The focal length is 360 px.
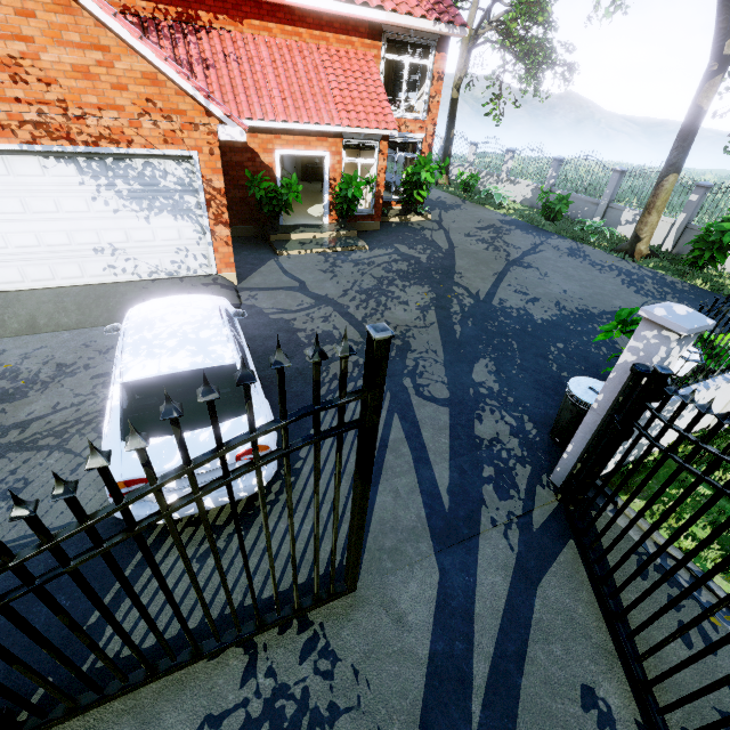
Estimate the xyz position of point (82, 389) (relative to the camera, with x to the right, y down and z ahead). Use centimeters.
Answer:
(-434, 38, 562)

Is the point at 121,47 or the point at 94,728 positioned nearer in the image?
the point at 94,728

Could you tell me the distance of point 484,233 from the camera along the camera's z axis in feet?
49.1

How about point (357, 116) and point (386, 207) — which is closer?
point (357, 116)

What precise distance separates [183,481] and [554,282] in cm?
1117

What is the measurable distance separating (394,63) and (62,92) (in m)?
15.3

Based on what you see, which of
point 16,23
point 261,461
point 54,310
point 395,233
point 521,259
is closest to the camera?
point 261,461

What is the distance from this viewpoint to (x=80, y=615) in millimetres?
3254

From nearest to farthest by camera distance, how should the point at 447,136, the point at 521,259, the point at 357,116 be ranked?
the point at 357,116 < the point at 521,259 < the point at 447,136

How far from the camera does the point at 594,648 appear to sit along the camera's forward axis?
3.36m

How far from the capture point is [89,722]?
8.94 ft

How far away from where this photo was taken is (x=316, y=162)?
18.8 metres

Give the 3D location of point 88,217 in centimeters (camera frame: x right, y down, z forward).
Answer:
(-546, -292, 721)

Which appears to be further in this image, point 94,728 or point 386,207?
point 386,207

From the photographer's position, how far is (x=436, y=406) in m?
5.93

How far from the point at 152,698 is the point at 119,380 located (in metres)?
2.79

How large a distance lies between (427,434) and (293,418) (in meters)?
3.77

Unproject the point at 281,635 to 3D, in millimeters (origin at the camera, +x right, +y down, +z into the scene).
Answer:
(-746, 2412, 3250)

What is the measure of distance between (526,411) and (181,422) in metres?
5.08

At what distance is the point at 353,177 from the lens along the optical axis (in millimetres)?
11312

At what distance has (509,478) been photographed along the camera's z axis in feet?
15.9

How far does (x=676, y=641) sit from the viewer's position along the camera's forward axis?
136 inches

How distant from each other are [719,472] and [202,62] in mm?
14820
